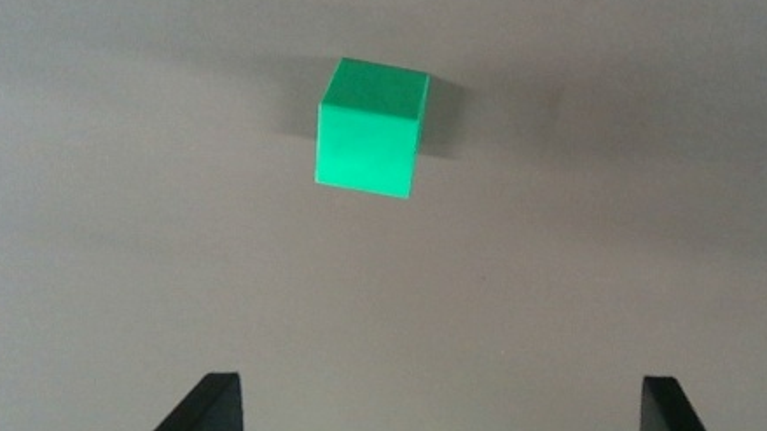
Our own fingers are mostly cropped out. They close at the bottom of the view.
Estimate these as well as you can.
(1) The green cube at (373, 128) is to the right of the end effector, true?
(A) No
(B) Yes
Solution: A
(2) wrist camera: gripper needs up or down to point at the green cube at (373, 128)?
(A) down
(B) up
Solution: B
